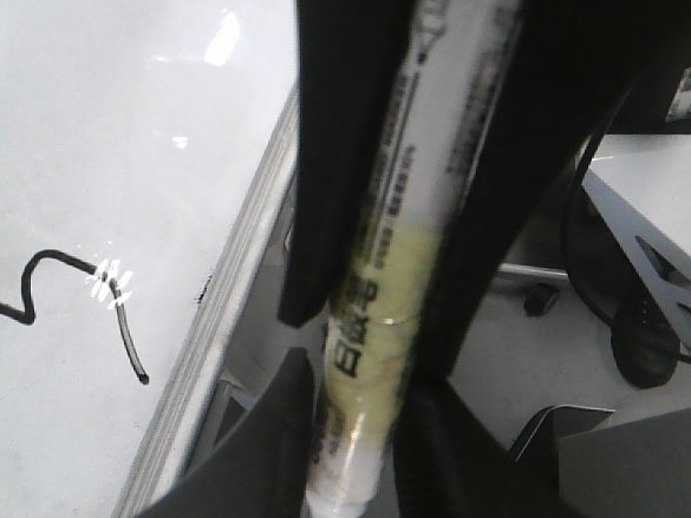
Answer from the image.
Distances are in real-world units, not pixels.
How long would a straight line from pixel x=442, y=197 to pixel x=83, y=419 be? Approximately 190 mm.
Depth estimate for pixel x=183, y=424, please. Approximately 245 mm.
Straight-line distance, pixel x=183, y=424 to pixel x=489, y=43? Approximately 210 mm.
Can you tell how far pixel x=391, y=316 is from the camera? Approximately 96 mm.
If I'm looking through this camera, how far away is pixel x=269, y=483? Approximately 71 mm.
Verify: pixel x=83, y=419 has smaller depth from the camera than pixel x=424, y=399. No.
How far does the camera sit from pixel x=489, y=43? Approximately 80 mm.
